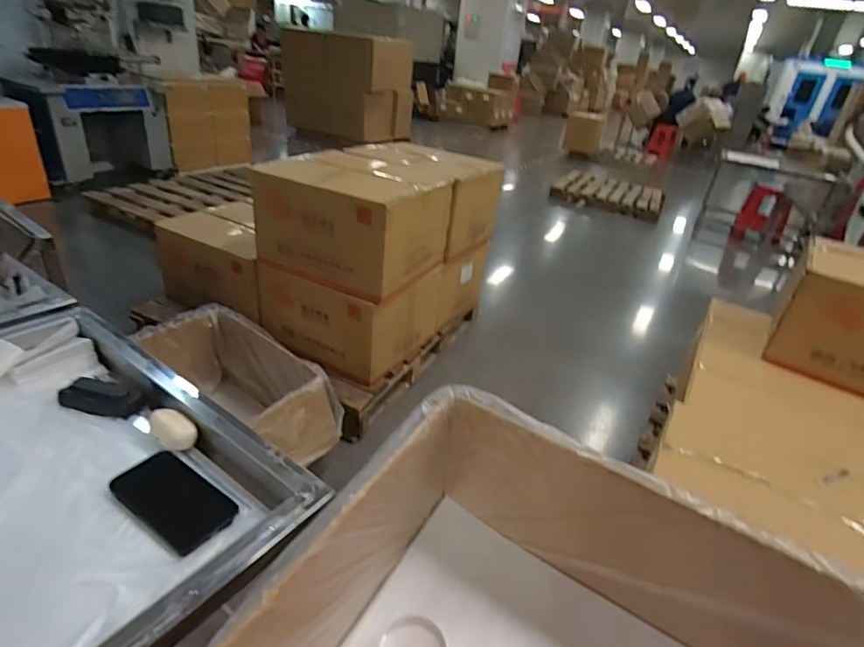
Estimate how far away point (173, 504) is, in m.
0.549
